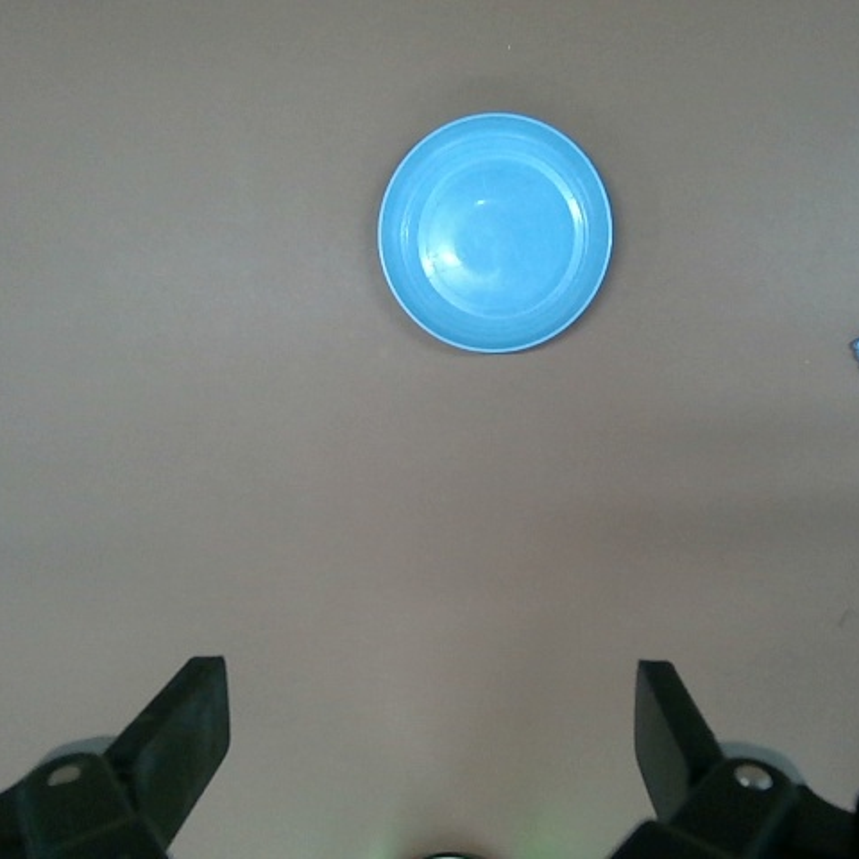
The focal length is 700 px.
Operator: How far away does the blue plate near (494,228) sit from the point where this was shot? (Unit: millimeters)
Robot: 611 mm
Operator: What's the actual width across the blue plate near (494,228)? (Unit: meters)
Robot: 0.199 m
